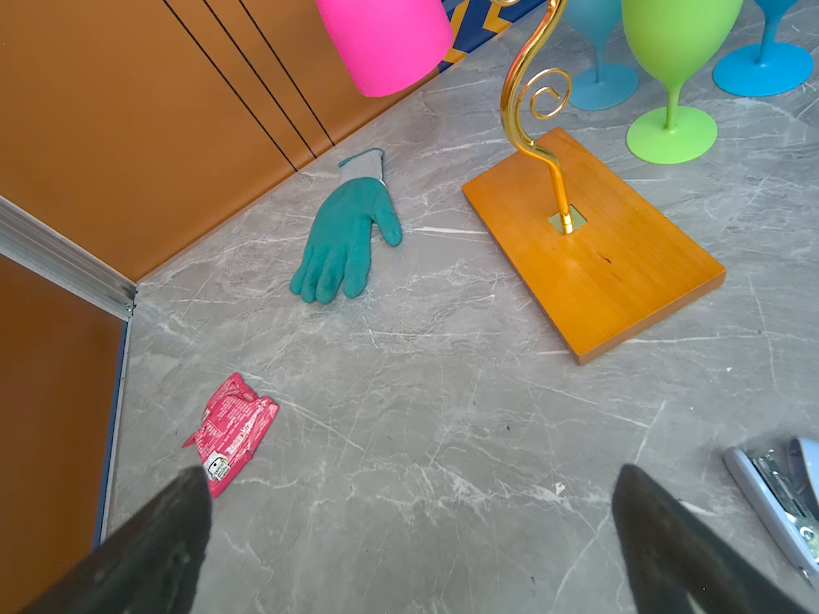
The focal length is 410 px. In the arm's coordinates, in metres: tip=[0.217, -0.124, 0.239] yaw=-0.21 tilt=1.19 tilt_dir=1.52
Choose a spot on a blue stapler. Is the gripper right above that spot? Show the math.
Blue stapler: pixel (803, 502)
Going straight down, the gripper lands at: (545, 574)
Offset right in the picture: about 0.141 m
Offset up in the picture: about 0.021 m
Picture right, in the arm's axes = (cos(yaw), sin(yaw)) = (cos(-0.21), sin(-0.21)) = (0.978, -0.208)
Picture up, in the arm's axes = (-sin(yaw), cos(yaw)) = (0.208, 0.978)
Move = offset right * picture right + offset up * picture up = 0.141 * (0.978, -0.208) + 0.021 * (0.208, 0.978) = (0.142, -0.009) m
Goal = tip + move = (0.217, -0.124) + (0.142, -0.009) = (0.359, -0.133) m
Distance to move = sqrt(0.142^2 + (-0.009)^2) = 0.142 m
Lined up (within 0.02 m)? 0.142 >= 0.02, so no
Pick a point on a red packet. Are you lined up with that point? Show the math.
Red packet: pixel (240, 413)
Going straight down, the gripper lands at: (545, 574)
Offset right in the picture: about -0.264 m
Offset up in the picture: about 0.130 m
Picture right, in the arm's axes = (cos(yaw), sin(yaw)) = (cos(-0.21), sin(-0.21)) = (0.978, -0.208)
Picture up, in the arm's axes = (-sin(yaw), cos(yaw)) = (0.208, 0.978)
Move = offset right * picture right + offset up * picture up = -0.264 * (0.978, -0.208) + 0.130 * (0.208, 0.978) = (-0.231, 0.182) m
Goal = tip + move = (0.217, -0.124) + (-0.231, 0.182) = (-0.014, 0.058) m
Distance to move = sqrt((-0.231)^2 + 0.182^2) = 0.294 m
Lined up (within 0.02 m)? 0.294 >= 0.02, so no
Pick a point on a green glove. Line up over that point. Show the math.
Green glove: pixel (355, 205)
Going straight down, the gripper lands at: (545, 574)
Offset right in the picture: about -0.147 m
Offset up in the picture: about 0.342 m
Picture right, in the arm's axes = (cos(yaw), sin(yaw)) = (cos(-0.21), sin(-0.21)) = (0.978, -0.208)
Picture up, in the arm's axes = (-sin(yaw), cos(yaw)) = (0.208, 0.978)
Move = offset right * picture right + offset up * picture up = -0.147 * (0.978, -0.208) + 0.342 * (0.208, 0.978) = (-0.073, 0.365) m
Goal = tip + move = (0.217, -0.124) + (-0.073, 0.365) = (0.144, 0.241) m
Distance to move = sqrt((-0.073)^2 + 0.365^2) = 0.372 m
Already lined up (within 0.02 m)? 0.372 >= 0.02, so no
